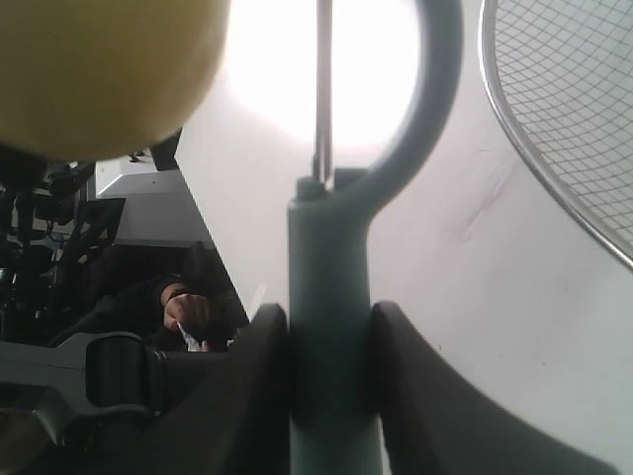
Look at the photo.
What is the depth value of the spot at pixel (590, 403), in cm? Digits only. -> 21.9
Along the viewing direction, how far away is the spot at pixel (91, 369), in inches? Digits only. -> 17.3
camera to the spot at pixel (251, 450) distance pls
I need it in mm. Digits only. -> 77
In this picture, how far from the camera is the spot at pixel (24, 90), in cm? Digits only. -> 6.9
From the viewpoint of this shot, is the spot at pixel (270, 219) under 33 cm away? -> no
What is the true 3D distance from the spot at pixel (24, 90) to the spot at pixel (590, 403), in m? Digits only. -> 0.244
